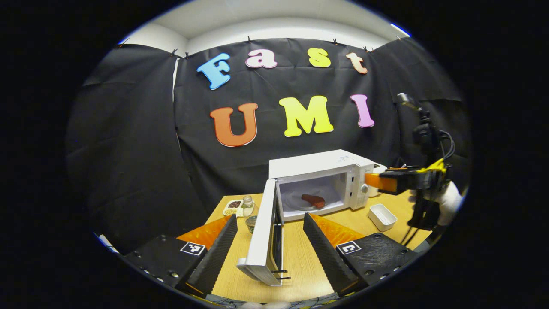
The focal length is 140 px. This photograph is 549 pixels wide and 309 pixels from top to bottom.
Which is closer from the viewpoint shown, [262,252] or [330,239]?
[330,239]

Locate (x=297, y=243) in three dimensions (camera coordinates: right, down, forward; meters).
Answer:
(0.087, 0.338, 0.375)

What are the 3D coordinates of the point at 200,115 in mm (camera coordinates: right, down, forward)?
(-474, -305, 776)

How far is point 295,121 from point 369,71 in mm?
934

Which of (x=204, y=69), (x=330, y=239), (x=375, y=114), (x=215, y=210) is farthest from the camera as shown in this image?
(x=375, y=114)

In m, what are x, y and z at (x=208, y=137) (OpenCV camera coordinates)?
(-0.411, -0.142, 0.807)

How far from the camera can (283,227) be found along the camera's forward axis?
0.47 metres

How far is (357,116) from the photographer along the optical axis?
2.737 ft

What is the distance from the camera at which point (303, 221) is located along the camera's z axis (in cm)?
48.8

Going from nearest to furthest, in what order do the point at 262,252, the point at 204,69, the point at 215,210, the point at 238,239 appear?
the point at 262,252
the point at 238,239
the point at 215,210
the point at 204,69

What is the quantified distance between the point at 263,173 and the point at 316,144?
41.7 cm

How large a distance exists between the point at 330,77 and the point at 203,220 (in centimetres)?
154.3

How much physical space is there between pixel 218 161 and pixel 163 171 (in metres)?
0.38

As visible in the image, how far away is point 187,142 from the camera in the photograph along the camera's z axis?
76.8 cm

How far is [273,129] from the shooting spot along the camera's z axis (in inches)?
33.91

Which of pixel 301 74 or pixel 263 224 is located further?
pixel 301 74

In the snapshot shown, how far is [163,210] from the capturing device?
545mm

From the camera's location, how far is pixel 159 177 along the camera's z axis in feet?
1.88

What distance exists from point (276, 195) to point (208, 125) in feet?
2.27

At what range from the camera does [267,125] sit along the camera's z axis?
2.800 feet

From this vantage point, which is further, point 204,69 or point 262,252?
point 204,69

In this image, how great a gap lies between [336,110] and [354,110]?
0.482 feet

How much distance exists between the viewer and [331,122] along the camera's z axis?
87.5 centimetres
